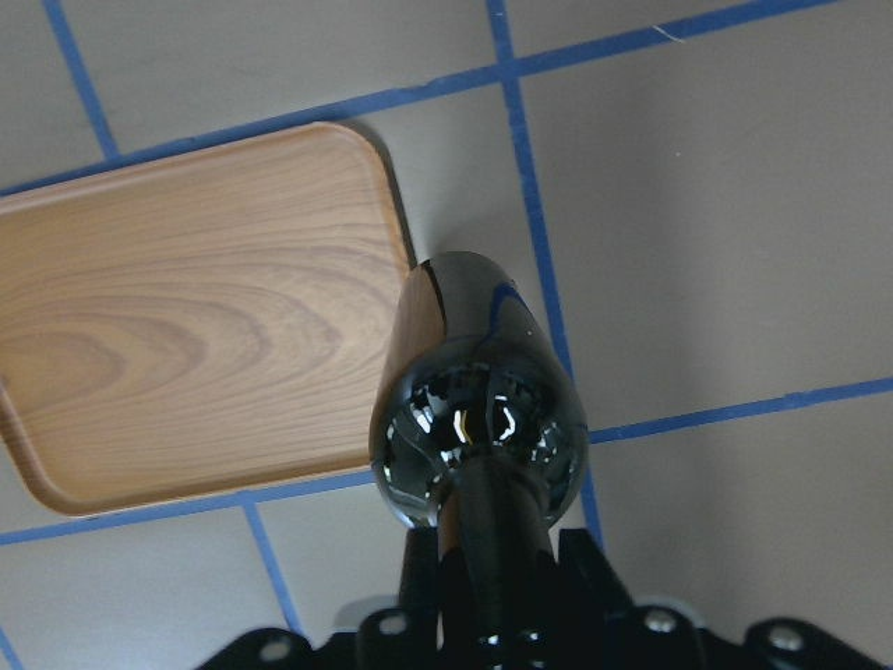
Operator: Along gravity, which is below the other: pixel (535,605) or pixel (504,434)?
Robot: pixel (504,434)
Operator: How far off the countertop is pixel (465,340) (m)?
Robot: about 0.202 meters
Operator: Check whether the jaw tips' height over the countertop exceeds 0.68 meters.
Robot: no
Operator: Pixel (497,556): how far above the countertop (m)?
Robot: about 0.286 meters
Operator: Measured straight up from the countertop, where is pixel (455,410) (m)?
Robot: about 0.230 meters
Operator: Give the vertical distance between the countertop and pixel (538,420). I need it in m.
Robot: about 0.229 meters
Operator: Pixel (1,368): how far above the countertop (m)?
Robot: about 0.000 meters
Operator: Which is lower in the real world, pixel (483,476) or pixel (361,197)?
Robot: pixel (361,197)
